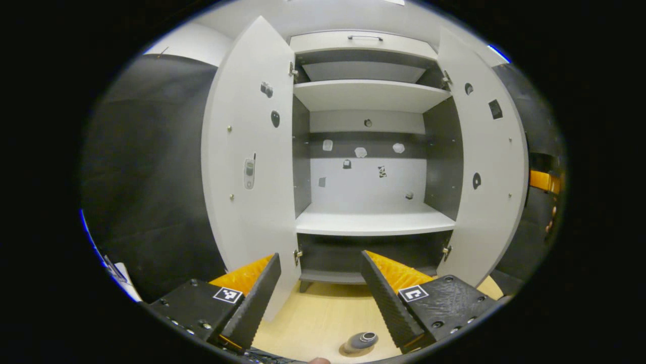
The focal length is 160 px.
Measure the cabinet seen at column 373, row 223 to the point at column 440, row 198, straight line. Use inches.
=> 10.6
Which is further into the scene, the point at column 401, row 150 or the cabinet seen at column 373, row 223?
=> point at column 401, row 150
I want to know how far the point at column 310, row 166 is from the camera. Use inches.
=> 24.9
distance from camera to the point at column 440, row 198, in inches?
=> 17.1
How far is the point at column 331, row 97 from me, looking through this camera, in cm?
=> 45.5
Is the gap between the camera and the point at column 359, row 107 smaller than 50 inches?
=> yes
